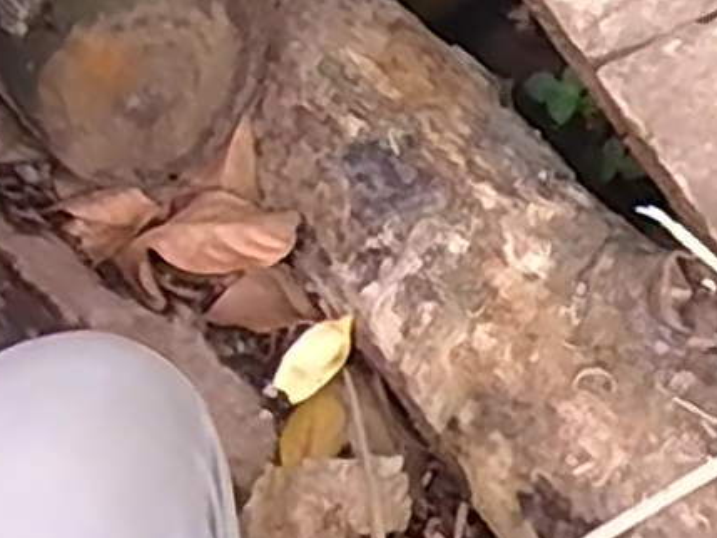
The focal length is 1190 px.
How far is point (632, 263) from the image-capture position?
75.7 cm

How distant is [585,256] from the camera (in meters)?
0.762

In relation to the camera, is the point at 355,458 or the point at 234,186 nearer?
the point at 355,458

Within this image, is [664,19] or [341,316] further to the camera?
[341,316]

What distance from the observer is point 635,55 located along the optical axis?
0.711m

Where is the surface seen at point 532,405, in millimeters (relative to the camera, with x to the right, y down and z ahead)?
(104, 81, 720)

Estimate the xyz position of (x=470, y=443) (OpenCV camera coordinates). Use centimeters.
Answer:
(6.9, 10.7, 74.3)

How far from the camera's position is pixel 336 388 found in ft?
2.764

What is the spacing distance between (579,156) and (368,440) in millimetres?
380

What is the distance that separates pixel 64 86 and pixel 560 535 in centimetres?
43.7

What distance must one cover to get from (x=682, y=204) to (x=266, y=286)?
0.316m

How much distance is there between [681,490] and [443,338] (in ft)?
0.575

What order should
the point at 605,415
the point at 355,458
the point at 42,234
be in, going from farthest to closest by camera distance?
the point at 42,234
the point at 355,458
the point at 605,415

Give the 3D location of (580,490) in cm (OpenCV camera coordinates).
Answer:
(12.7, 12.6, 68.9)

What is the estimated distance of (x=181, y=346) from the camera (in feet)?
2.865

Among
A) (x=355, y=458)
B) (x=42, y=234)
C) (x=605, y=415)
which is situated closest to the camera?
(x=605, y=415)

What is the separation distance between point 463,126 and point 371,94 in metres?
0.074

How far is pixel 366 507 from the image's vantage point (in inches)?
30.99

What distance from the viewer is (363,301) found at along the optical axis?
81.3cm

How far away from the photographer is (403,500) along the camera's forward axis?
0.781 metres

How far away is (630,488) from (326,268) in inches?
11.02

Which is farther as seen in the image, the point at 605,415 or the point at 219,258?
the point at 219,258

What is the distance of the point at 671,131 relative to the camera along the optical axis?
71.3 centimetres
